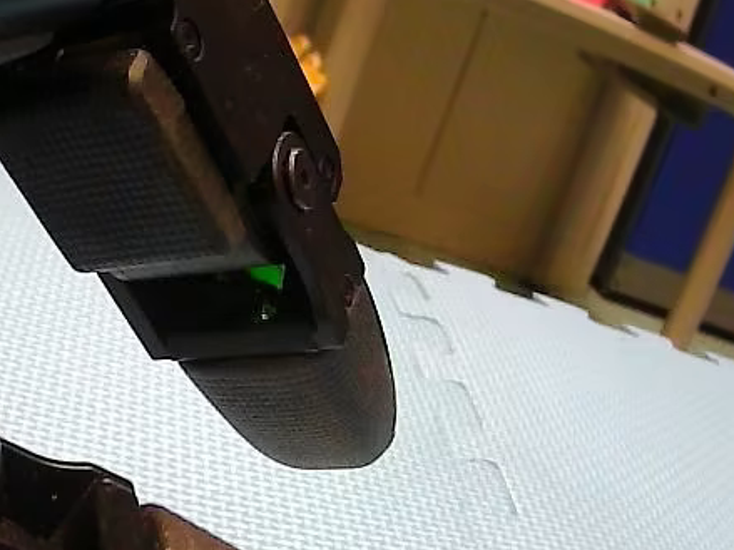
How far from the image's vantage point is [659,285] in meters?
2.745

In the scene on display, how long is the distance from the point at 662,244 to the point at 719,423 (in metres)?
2.289

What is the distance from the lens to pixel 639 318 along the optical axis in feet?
8.849

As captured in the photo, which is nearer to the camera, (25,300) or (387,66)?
(25,300)

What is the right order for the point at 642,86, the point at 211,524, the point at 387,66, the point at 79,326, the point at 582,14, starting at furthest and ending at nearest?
the point at 387,66 → the point at 642,86 → the point at 582,14 → the point at 79,326 → the point at 211,524

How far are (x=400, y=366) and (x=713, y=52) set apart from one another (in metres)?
2.327

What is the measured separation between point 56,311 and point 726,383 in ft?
1.155

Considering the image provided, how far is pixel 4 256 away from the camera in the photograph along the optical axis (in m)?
0.399

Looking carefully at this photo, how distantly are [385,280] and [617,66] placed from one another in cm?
166.5

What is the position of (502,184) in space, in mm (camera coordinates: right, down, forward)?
(306, -205, 2533)

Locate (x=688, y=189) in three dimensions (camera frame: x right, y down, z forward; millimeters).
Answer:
(795, -220, 2654)

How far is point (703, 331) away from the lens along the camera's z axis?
275.8 cm

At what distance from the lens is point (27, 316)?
1.190 feet

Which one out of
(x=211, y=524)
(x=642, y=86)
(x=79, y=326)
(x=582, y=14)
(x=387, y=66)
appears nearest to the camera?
(x=211, y=524)

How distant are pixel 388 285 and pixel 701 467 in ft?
0.528

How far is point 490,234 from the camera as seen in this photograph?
8.454 feet

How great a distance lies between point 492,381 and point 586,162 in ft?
7.081

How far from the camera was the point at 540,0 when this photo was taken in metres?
1.564

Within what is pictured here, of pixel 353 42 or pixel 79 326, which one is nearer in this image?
pixel 79 326

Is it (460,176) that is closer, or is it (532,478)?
(532,478)

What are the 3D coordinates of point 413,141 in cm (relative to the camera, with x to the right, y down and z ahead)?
(10.4, -28.9, 244.6)

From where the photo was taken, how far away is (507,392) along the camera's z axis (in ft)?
1.438

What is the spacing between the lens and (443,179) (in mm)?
2503
